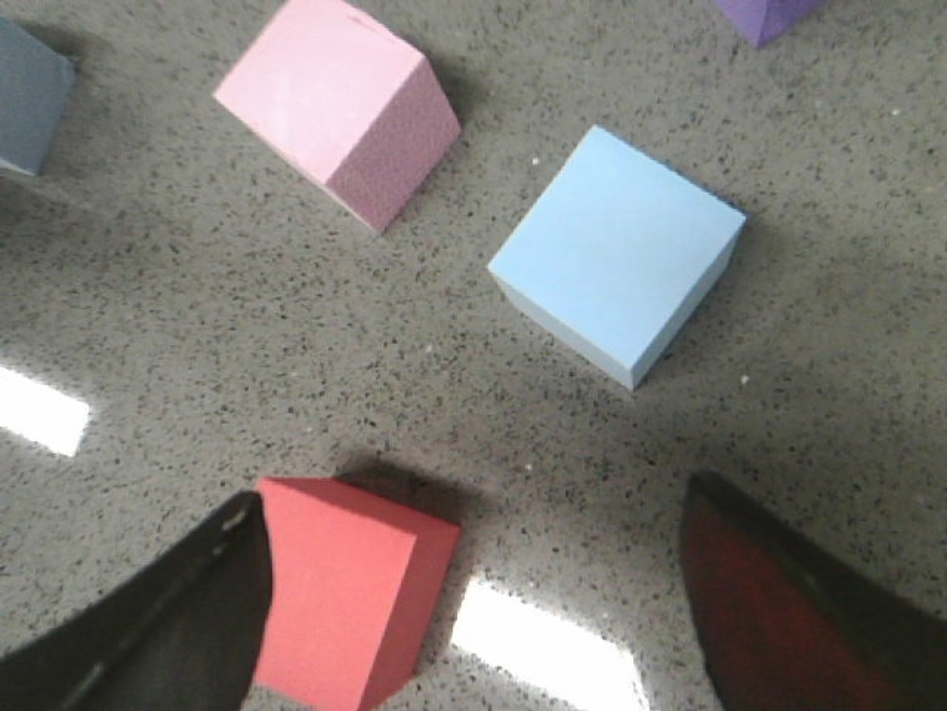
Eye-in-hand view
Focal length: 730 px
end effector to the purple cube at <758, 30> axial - 21 cm
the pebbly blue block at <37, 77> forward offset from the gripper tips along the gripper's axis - 28 cm
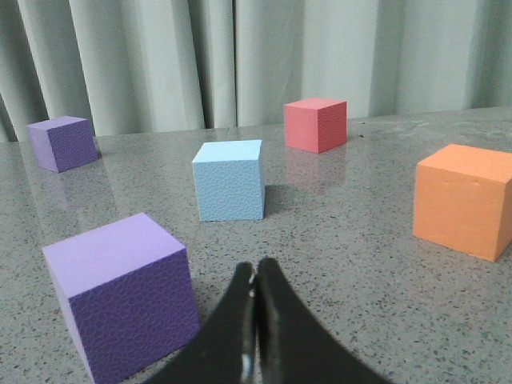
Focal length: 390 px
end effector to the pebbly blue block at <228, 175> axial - 23 cm
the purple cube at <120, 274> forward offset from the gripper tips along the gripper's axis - 7 cm
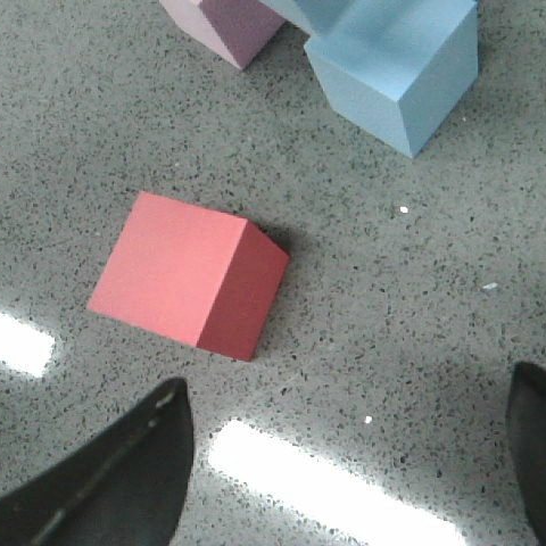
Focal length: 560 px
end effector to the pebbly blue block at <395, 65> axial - 18 cm
